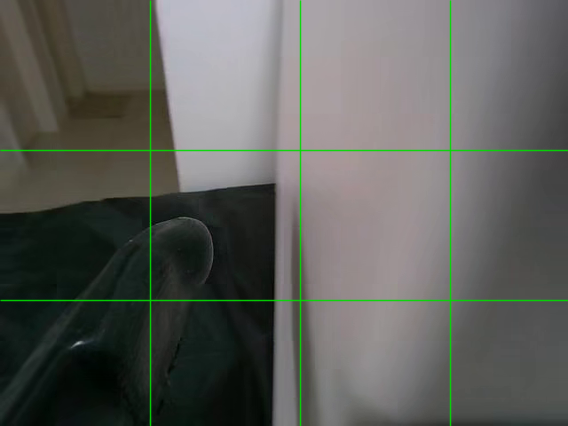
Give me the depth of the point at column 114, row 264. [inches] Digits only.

2.7

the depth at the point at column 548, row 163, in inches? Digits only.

2.8

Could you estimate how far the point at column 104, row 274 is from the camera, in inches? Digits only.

2.6

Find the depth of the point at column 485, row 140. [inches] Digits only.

3.2

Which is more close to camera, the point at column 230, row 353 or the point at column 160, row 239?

point at column 160, row 239

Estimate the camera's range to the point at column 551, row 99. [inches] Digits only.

2.8

